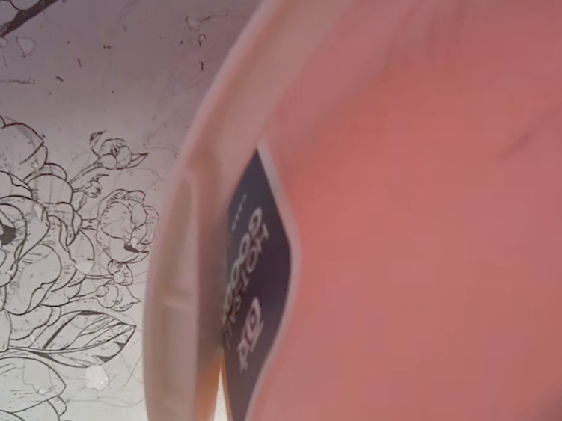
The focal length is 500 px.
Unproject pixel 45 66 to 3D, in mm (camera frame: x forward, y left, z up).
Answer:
(223, 102, 57)

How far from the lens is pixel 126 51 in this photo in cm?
22.8

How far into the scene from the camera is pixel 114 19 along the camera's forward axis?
0.741ft

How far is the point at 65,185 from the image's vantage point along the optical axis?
228 mm

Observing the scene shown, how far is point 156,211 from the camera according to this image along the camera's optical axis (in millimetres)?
235

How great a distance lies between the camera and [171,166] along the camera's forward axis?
234mm

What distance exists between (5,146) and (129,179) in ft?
0.176

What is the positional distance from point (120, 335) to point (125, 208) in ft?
0.189

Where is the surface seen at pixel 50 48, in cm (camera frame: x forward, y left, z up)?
(22.3, 10.0, 6.4)

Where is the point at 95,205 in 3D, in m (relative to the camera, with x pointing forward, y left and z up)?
(0.230, 0.086, 0.001)

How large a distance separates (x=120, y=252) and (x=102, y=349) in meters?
0.046

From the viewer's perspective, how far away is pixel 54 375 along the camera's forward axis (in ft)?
0.766

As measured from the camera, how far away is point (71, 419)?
0.237 m

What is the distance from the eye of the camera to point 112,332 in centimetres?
23.6

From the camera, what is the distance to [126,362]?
238mm

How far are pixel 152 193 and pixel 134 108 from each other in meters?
0.036
